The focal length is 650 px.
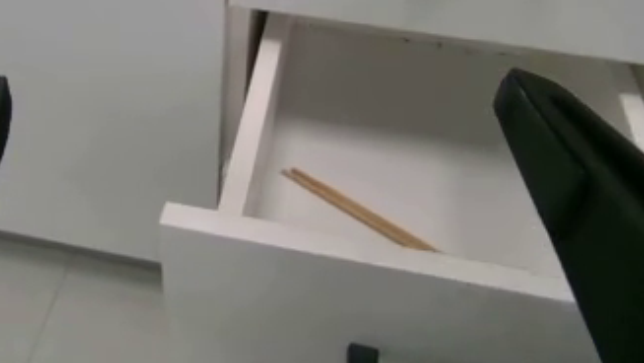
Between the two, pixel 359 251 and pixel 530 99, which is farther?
pixel 359 251

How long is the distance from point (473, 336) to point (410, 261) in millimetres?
79

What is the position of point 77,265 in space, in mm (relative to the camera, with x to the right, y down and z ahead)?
(-363, 126, 928)

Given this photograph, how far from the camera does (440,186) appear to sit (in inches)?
26.56

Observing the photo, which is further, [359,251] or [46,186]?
[46,186]

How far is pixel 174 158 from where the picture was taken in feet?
2.242

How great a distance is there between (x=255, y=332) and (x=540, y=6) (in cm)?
32.5

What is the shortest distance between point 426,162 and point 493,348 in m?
0.267

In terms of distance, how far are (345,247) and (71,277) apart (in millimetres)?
647

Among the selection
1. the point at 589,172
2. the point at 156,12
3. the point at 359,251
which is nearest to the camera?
the point at 589,172

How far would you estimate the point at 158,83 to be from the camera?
23.83 inches

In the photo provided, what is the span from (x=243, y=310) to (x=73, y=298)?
538 mm

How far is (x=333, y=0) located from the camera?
52.2 cm

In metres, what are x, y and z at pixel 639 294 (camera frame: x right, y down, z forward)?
(0.043, 0.015, 0.099)

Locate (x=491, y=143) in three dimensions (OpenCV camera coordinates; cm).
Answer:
(17.3, -4.2, 71.7)

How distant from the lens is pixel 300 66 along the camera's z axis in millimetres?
745

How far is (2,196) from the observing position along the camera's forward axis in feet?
2.545

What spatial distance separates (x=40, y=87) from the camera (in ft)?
2.042

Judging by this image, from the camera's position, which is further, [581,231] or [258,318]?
[258,318]

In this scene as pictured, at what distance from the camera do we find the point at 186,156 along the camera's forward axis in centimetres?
68.1

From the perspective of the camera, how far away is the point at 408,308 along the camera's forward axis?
43.0 centimetres

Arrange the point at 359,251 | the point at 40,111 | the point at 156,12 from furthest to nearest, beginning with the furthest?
the point at 40,111 > the point at 156,12 > the point at 359,251

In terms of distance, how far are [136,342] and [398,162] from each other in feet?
1.488
